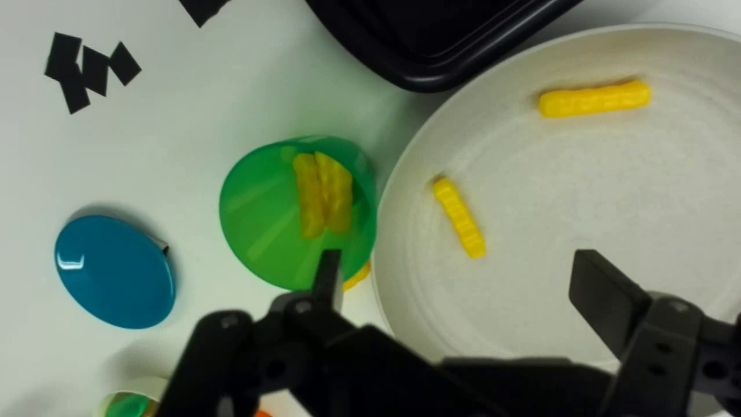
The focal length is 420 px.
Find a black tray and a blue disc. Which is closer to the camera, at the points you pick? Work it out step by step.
Black tray: pixel (440, 52), depth ≈ 23.9 cm
Blue disc: pixel (116, 272), depth ≈ 32.6 cm
Comparison: 23.9 < 32.6
Answer: black tray
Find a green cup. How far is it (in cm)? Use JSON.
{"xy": [257, 203], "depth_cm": 23.8}
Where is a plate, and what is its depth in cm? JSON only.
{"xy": [538, 191], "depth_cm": 25.8}
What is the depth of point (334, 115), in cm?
26.3
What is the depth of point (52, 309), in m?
0.357
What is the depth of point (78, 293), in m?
0.337
